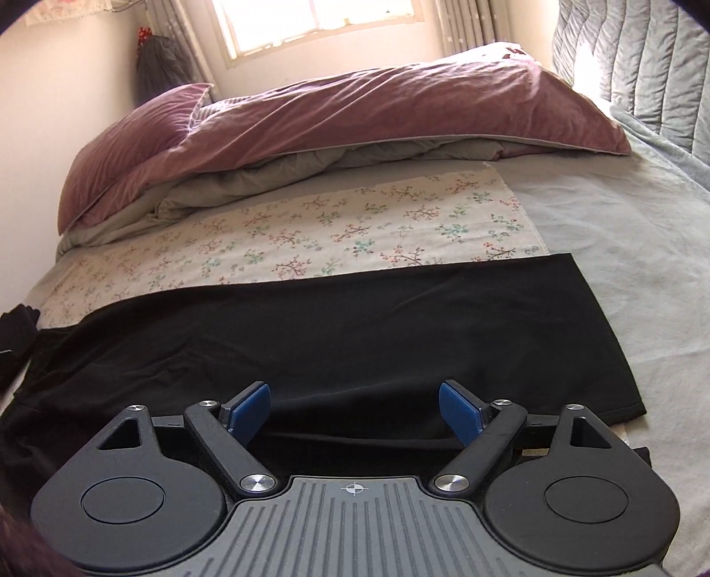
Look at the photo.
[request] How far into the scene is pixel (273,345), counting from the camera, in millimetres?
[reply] Approximately 343 mm.
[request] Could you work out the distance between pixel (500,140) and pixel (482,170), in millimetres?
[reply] Approximately 107 mm.
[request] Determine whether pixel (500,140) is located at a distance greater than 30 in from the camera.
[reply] Nope.
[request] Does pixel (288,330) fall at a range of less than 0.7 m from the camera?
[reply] Yep.
